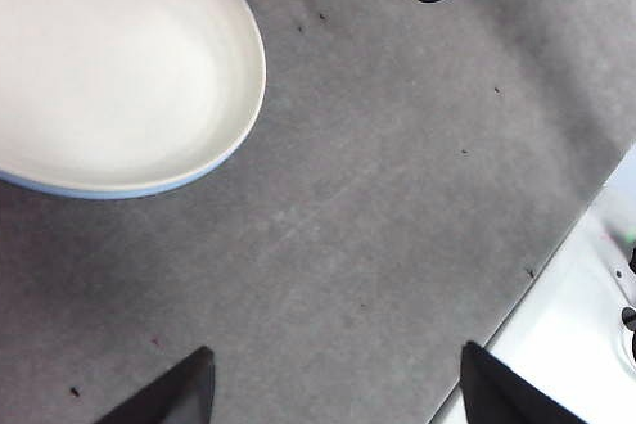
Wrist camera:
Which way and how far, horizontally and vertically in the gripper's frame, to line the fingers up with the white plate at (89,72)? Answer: 13.5 cm to the left, 3.6 cm up
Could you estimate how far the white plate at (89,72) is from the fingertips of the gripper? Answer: ~25.8 cm
